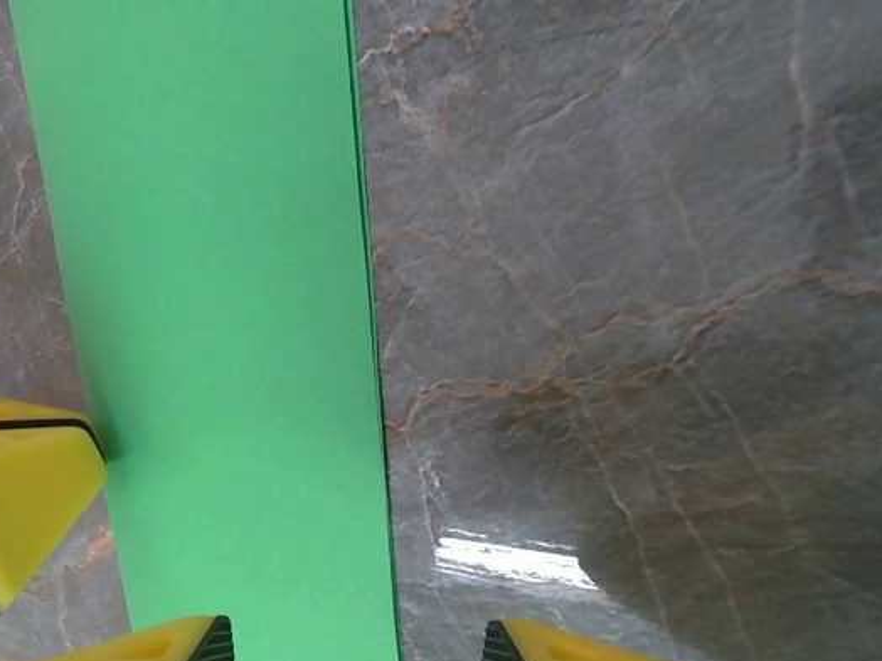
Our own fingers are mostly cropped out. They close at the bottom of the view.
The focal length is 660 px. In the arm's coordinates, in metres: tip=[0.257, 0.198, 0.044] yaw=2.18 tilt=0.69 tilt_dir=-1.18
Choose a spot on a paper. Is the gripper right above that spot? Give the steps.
Paper: at (216, 337)
Going straight down, the gripper lands at: (464, 559)
Offset right in the image ~ -0.060 m
Offset up in the image ~ 0.032 m
Image right, in the arm's axes = (cos(yaw), sin(yaw)) = (cos(2.18), sin(2.18)) = (-0.572, 0.820)
Image up, in the arm's axes = (-sin(yaw), cos(yaw)) = (-0.820, -0.572)
Move = offset right * image right + offset up * image up = -0.060 * (-0.572, 0.820) + 0.032 * (-0.820, -0.572) = (0.008, -0.068) m
Goal = tip + move = (0.257, 0.198) + (0.008, -0.068) = (0.265, 0.130) m
Length of the move = sqrt(0.008**2 + (-0.068)**2) = 0.068 m
Lined up (within 0.02 m)? 0.068 >= 0.02, so no
